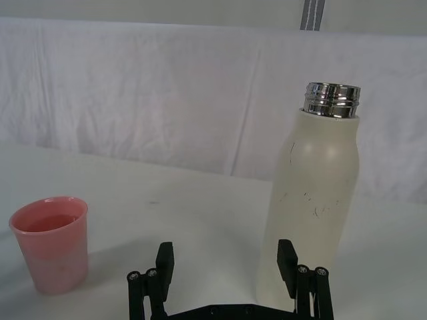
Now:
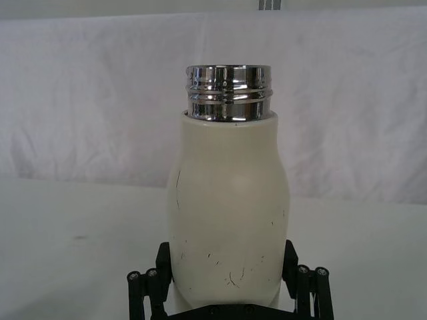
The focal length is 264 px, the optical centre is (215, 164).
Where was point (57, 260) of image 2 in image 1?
[141, 216]
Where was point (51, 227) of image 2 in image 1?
[127, 193]
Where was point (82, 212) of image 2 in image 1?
[148, 184]
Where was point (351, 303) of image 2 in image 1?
[373, 265]
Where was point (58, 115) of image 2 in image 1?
[123, 102]
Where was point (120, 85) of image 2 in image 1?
[181, 82]
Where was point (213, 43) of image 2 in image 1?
[267, 54]
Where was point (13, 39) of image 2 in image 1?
[96, 36]
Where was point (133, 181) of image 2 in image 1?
[180, 165]
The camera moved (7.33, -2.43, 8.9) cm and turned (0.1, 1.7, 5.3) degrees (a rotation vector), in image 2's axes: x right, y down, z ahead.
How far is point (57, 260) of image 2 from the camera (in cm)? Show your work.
Match in image 1: (141, 216)
Lens distortion: small
With the camera's turn undone = (141, 216) rotated by (-0.1, -1.7, -5.3) degrees = (138, 224)
Disparity in x = 138 - 57 = 81 px
Pixels from centre = 138 - 215 = -77 px
Depth = (focal length · move right - pixels from centre · move ahead) / disparity = (264 · 7.33 - (-77) · 8.9) / 81 = (1935.12 - (-685.3)) / 81 = 2620.42 / 81 = 32.4 cm
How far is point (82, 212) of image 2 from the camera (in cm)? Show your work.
Match in image 1: (148, 184)
Lens distortion: small
With the camera's turn undone = (148, 184) rotated by (-0.1, -1.7, -5.3) degrees = (142, 191)
Disparity in x = 142 - 82 = 60 px
Pixels from centre = 142 - 215 = -73 px
Depth = (focal length · move right - pixels from centre · move ahead) / disparity = (264 · 7.33 - (-73) · 8.9) / 60 = (1935.12 - (-649.7)) / 60 = 2584.82 / 60 = 43.1 cm
